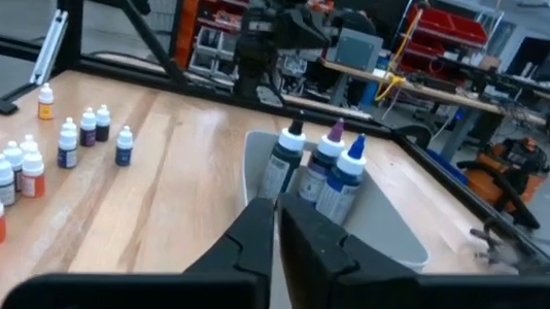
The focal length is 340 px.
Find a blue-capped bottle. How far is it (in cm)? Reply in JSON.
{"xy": [336, 198], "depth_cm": 35.0}
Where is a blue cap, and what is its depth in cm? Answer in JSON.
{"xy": [356, 149], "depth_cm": 33.8}
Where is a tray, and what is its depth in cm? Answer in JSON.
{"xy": [375, 218], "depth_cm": 32.9}
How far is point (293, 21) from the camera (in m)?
0.487
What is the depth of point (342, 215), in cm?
36.2
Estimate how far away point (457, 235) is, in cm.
45.7
